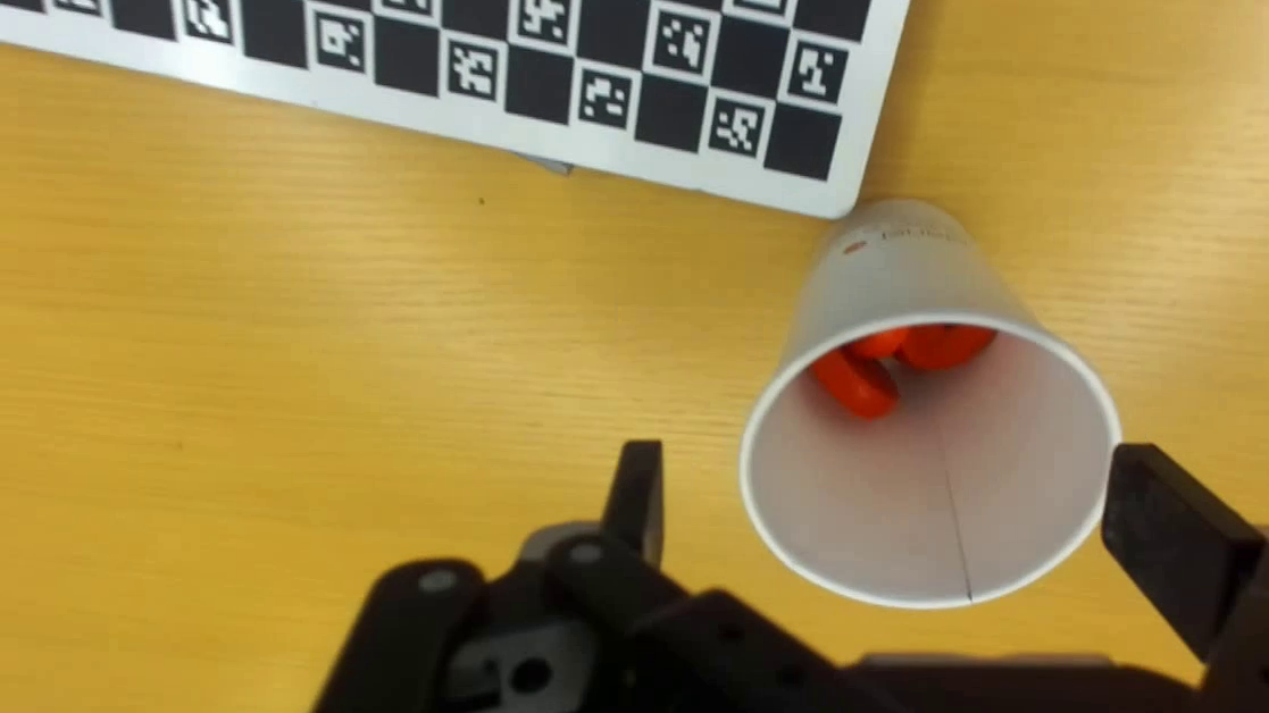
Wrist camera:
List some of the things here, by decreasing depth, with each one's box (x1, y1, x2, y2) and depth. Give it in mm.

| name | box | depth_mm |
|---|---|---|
| red object | [896, 325, 996, 371] | 279 |
| red object | [810, 347, 899, 420] | 268 |
| white paper cup | [740, 200, 1120, 609] | 241 |

